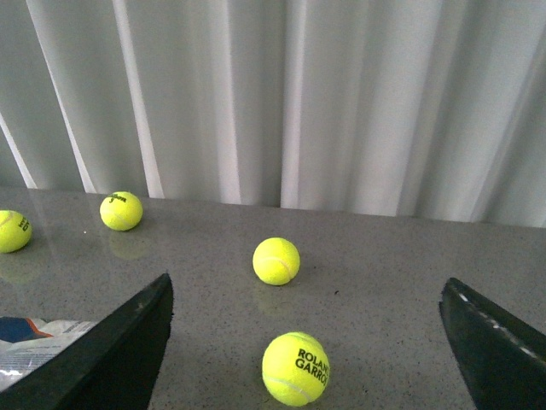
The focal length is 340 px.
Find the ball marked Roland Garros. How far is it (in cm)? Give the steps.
Position in the image: (296, 368)
Edges: (262, 369), (329, 369)
Apparent size = 329 − 262 = 67 px
Physical size ≈ 6.4 cm
Distance = focal length × physical size ÷ apparent size = 340 × 6.4 ÷ 67 = 32.5 cm
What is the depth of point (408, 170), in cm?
64.6
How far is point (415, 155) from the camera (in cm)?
63.0
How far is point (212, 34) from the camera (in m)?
0.549
